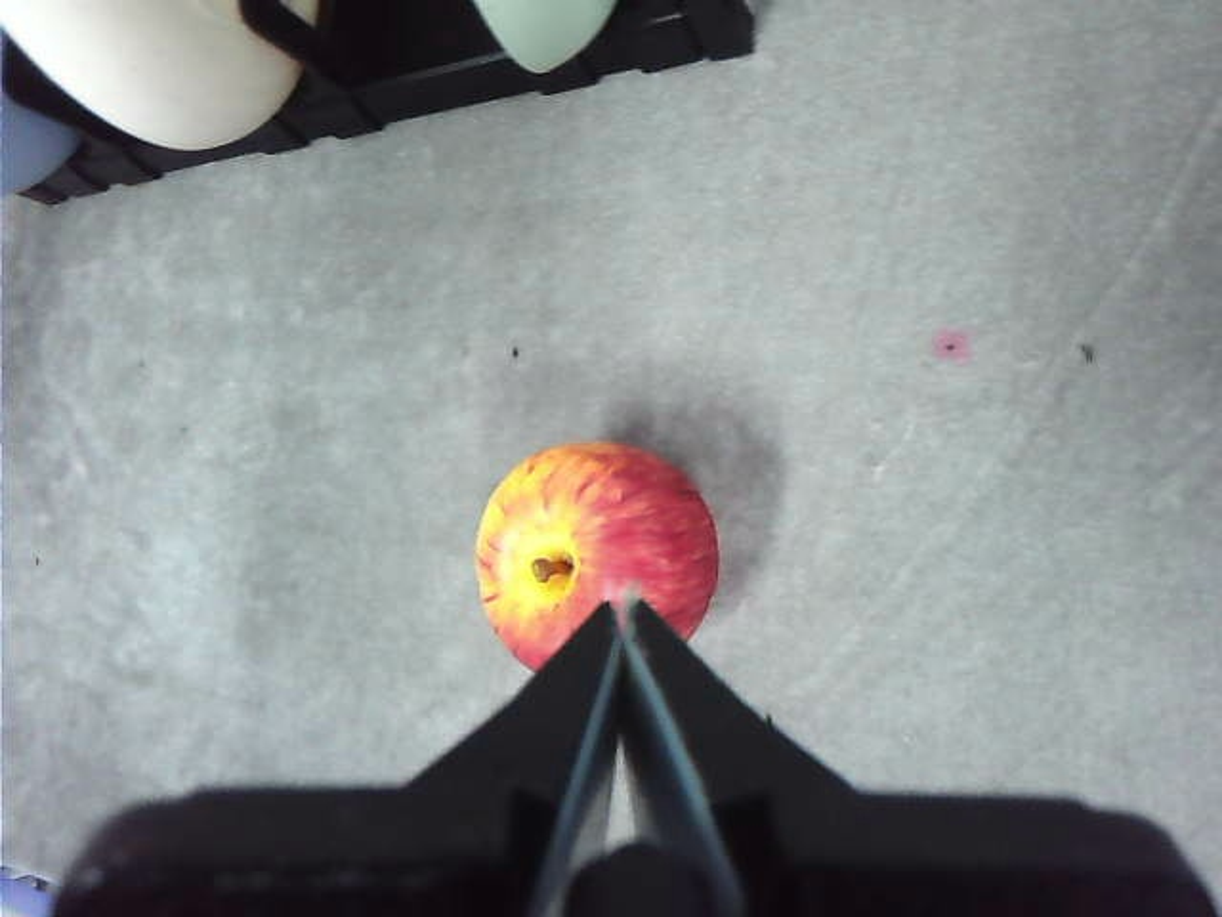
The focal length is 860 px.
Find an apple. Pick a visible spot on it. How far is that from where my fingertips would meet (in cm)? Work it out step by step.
Where the fingertips would meet: at (625, 622), depth ≈ 13.4 cm
Apple: at (596, 524), depth ≈ 24.6 cm
Ahead = object depth - fingertip depth = 24.6 - 13.4 = 11.2 cm
Right of the fingertips ≈ -0.8 cm
Down from the fingertips ≈ -0.6 cm
Straight-line distance = sqrt(ahead^2 + right^2 + down^2) = sqrt(11.2^2 + (-0.8)^2 + (-0.6)^2) = 11.2 cm
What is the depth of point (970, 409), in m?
0.268
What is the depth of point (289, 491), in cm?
38.5
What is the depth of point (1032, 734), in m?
0.252
